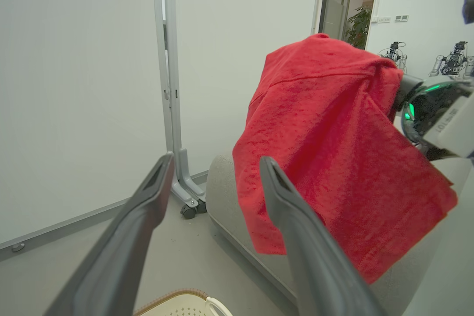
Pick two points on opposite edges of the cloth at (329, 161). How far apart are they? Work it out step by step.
Actual span ≈ 22.2 cm
Endpoints: (279, 49), (380, 275)
Span in the image = √((380 - 279)² + (275 - 49)²) = 248 px
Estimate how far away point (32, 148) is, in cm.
63.4
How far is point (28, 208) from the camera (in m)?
0.67
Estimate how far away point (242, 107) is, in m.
1.13
